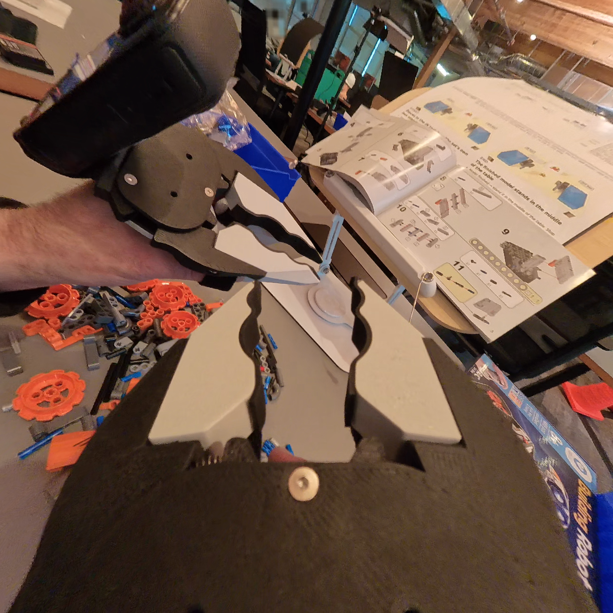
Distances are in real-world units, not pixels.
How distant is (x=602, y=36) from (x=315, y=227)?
7134mm

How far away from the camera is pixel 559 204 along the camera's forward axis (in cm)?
27.9

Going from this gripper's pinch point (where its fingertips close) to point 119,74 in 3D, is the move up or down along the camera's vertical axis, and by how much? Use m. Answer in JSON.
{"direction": "up", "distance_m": 0.064}

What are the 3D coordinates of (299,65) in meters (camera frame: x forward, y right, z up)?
(2.591, -0.066, 2.430)

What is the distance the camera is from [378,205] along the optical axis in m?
0.306

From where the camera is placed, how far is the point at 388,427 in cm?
6.5

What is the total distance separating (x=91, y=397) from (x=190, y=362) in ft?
0.694

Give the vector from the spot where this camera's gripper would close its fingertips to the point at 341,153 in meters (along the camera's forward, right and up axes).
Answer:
(0.198, 0.047, 0.194)

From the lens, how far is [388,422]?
0.065 meters

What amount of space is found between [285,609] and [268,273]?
168 mm

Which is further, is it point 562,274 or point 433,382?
point 562,274

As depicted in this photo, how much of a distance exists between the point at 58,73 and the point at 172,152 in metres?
0.599

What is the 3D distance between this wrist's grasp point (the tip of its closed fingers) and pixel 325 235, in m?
0.506

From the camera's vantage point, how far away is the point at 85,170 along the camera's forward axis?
134 mm

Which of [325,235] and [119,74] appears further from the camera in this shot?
[325,235]

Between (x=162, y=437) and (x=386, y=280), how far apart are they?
62.2cm

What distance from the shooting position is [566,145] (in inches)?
12.24

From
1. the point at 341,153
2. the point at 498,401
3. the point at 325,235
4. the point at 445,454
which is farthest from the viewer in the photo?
the point at 325,235

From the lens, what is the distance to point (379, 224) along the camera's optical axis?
0.298 metres

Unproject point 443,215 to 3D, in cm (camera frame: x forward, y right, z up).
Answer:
(29.7, 15.9, 10.5)

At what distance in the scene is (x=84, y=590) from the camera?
0.123ft

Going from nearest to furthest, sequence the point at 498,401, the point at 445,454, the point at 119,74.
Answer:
the point at 445,454
the point at 119,74
the point at 498,401

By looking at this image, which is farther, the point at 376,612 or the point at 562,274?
the point at 562,274

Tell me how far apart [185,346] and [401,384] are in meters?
0.070

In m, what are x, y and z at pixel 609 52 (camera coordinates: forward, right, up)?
(4.091, 4.822, 4.045)

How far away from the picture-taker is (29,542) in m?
0.159

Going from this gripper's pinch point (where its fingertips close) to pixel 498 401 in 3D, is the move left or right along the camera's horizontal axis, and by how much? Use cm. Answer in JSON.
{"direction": "right", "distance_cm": 29.5}
